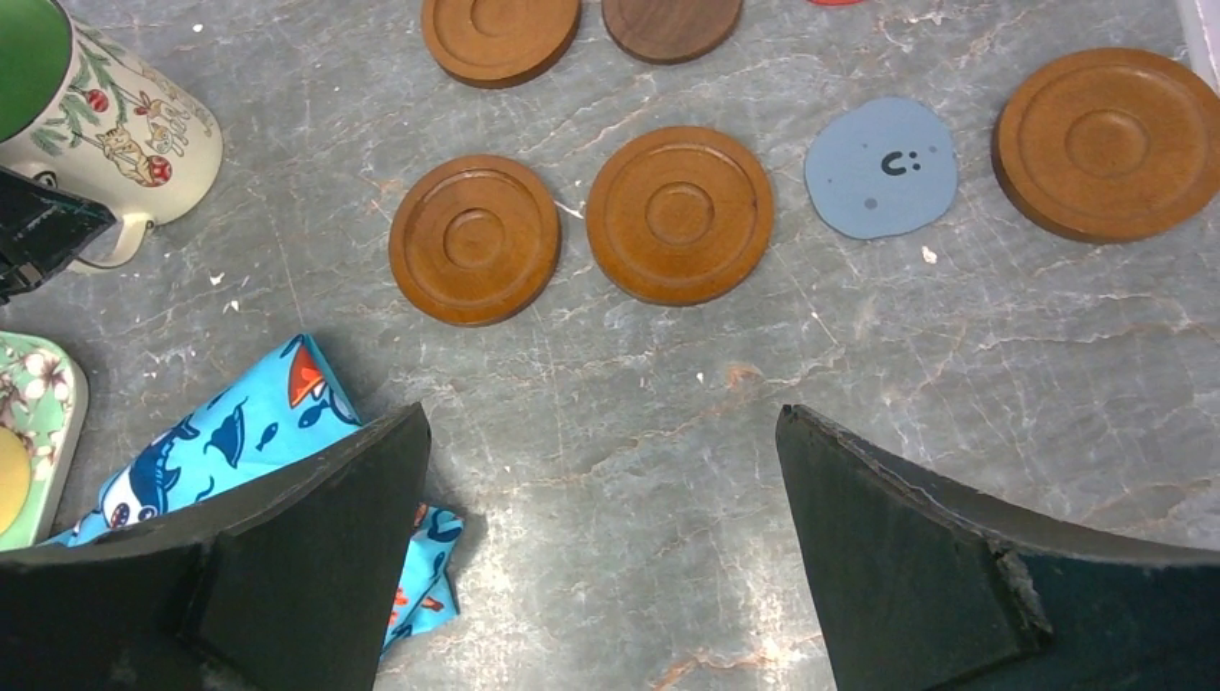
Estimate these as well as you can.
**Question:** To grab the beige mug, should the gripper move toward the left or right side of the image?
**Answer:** Left.

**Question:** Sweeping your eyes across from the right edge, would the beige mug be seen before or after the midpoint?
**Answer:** After.

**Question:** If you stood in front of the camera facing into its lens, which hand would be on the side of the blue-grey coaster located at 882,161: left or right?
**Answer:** Left.

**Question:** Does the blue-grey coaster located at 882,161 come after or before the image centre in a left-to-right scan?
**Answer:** After.

